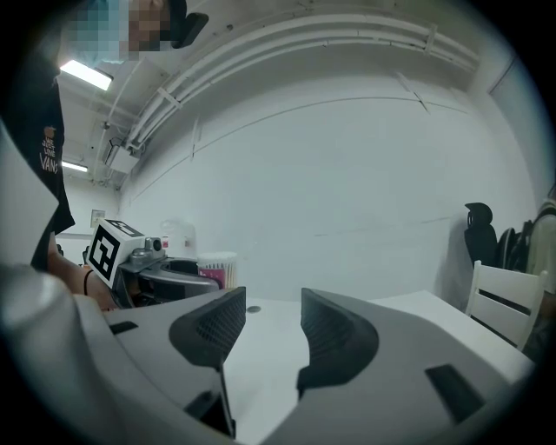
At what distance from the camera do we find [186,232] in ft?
3.638

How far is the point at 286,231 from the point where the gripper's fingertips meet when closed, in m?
0.754

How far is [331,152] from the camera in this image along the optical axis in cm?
79.5

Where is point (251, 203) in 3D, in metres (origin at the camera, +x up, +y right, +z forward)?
(0.144, -0.183, 0.959)

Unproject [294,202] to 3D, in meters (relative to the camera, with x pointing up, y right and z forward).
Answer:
(0.139, 0.119, 0.855)

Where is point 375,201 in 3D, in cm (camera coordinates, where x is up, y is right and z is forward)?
(13.4, 61.2, 68.6)

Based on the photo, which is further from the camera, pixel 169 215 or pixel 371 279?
pixel 169 215

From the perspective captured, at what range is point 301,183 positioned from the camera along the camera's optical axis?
84.8 centimetres

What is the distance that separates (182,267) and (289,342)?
36.6 centimetres

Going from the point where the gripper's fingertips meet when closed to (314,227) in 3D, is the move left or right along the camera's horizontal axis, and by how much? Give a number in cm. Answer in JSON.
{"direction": "right", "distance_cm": 25.0}

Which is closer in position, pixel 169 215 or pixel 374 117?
pixel 374 117

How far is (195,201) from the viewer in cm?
118.5

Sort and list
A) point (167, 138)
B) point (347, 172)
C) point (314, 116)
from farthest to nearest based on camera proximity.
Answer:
point (167, 138) > point (314, 116) > point (347, 172)

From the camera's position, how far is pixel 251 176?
98.0 centimetres

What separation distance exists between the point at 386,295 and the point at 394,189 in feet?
2.212

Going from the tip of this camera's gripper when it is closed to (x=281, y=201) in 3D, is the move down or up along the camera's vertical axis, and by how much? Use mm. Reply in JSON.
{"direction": "up", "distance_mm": 203}

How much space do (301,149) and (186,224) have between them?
3.978 ft

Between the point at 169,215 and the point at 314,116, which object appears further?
the point at 169,215

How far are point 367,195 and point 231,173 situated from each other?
1043mm

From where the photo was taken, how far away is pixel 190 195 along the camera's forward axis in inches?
47.88

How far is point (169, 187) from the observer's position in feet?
4.573

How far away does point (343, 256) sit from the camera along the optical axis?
728 millimetres

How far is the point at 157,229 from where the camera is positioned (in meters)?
1.432

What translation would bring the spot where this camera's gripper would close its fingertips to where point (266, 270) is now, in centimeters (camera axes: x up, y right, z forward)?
(-28.0, -6.1, 77.5)

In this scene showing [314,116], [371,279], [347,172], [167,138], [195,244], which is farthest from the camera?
[167,138]

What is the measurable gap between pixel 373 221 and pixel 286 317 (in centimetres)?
70.7

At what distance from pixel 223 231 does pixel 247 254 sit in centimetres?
28.1
